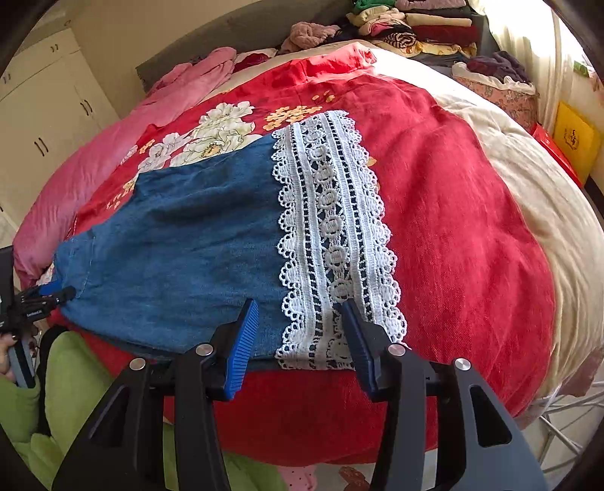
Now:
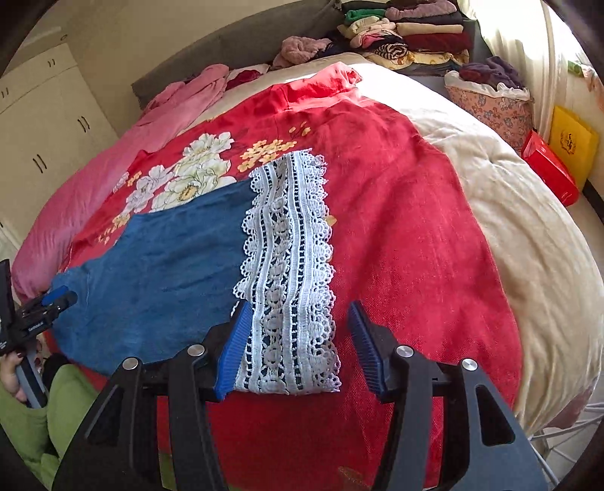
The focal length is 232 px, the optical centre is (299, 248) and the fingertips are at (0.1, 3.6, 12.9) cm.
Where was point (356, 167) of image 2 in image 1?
[389, 121]
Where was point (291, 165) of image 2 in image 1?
[325, 117]
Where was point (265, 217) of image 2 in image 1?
[303, 165]
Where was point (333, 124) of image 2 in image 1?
[359, 91]
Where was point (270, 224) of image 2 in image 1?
[310, 172]
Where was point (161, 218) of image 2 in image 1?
[179, 175]
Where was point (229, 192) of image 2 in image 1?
[258, 145]
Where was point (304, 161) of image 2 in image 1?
[339, 113]
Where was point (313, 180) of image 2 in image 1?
[353, 131]
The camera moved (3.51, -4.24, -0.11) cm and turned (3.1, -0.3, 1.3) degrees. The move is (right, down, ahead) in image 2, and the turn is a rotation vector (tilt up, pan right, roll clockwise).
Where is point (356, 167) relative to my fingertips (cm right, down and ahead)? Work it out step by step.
Match in image 1: (389, 121)
Lens distortion: too large to triangulate
Estimated depth ≈ 21.2 cm
Right of the camera ≈ 5.6 cm
Down from the camera ≈ -7.9 cm
From the fingertips = (right, down, depth) - fingertips = (5.6, -7.9, 21.2) - (0.1, 3.6, 12.9) = (5.5, -11.5, 8.3) cm
If I closed now, would that point be between the fingertips? no
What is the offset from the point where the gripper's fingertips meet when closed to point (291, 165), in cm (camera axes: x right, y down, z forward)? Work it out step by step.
Match in image 1: (325, 117)
Lens distortion: too large to triangulate
Estimated depth ≈ 19.7 cm
Right of the camera ≈ -0.7 cm
Down from the camera ≈ -7.3 cm
From the fingertips = (right, down, depth) - fingertips = (-0.7, -7.3, 19.7) - (0.1, 3.6, 12.9) = (-0.8, -10.9, 6.8) cm
If I closed now, would that point be between the fingertips? no
